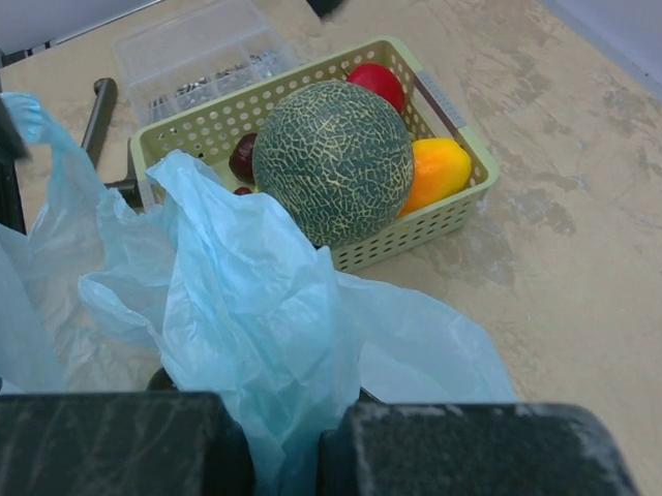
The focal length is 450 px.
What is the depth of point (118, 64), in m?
0.628
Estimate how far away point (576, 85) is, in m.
0.510
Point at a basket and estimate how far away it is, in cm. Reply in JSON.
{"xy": [203, 131], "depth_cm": 47.8}
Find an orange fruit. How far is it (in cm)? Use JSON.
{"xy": [444, 167], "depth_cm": 36.5}
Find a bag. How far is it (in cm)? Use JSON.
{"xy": [234, 276], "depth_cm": 6.3}
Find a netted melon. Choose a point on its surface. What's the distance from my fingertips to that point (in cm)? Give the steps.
Where the fingertips would meet: pixel (286, 333), depth ≈ 14.8 cm
Netted melon: pixel (334, 169), depth ≈ 28.1 cm
Ahead = object depth - fingertip depth = 28.1 - 14.8 = 13.3 cm
Right of the fingertips ≈ 2.8 cm
Down from the fingertips ≈ -7.9 cm
Total distance = √(ahead² + right² + down²) = √(13.3² + 2.8² + (-7.9)²) = 15.7 cm
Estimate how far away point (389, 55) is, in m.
0.469
